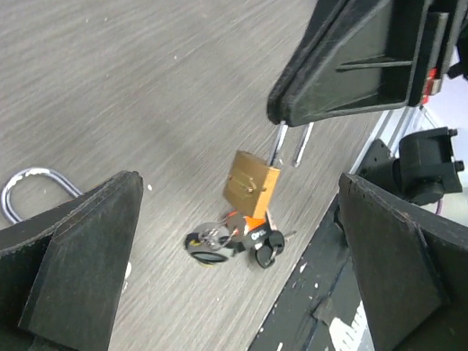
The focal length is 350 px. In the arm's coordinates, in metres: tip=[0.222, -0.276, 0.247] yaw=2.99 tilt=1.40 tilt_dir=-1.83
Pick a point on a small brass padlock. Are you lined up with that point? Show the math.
Small brass padlock: at (252, 179)
Spot straight below the gripper: (112, 259)
Gap right in the picture: about 0.013 m
Gap up in the picture: about 0.007 m
Picture right, in the arm's axes = (cos(yaw), sin(yaw)) = (cos(2.99), sin(2.99)) = (-0.989, 0.151)
Picture up, in the arm's axes = (-sin(yaw), cos(yaw)) = (-0.151, -0.989)
Move = gap right * picture right + gap up * picture up = 0.013 * (-0.989, 0.151) + 0.007 * (-0.151, -0.989) = (-0.014, -0.005) m
New position = tip + move = (0.222, -0.276) + (-0.014, -0.005) = (0.208, -0.281) m
Length of the move = sqrt((-0.014)^2 + (-0.005)^2) = 0.015 m
Lined up (within 0.02 m)? 0.015 < 0.02, so yes
